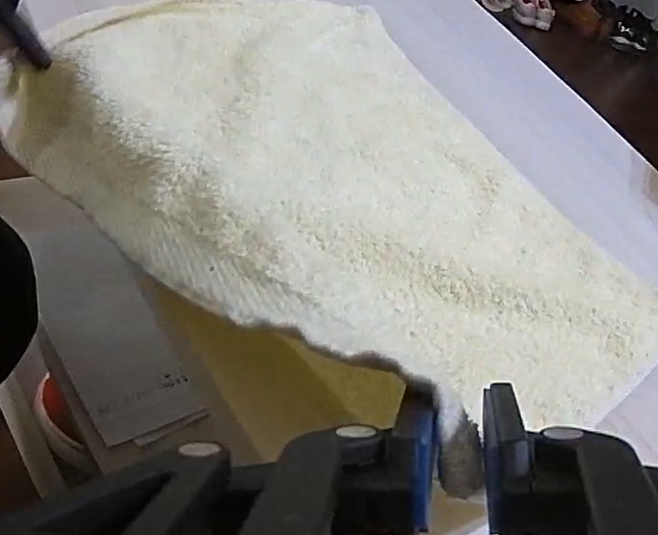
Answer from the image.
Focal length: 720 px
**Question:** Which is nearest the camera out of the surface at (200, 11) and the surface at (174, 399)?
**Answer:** the surface at (200, 11)

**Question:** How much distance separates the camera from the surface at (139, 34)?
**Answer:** 30.9 cm

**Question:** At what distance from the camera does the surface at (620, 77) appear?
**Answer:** 266.5 cm

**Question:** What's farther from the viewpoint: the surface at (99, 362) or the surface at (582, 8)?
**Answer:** the surface at (582, 8)

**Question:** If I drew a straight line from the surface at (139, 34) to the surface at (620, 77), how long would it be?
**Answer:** 275.5 cm

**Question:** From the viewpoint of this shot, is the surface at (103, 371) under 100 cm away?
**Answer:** yes

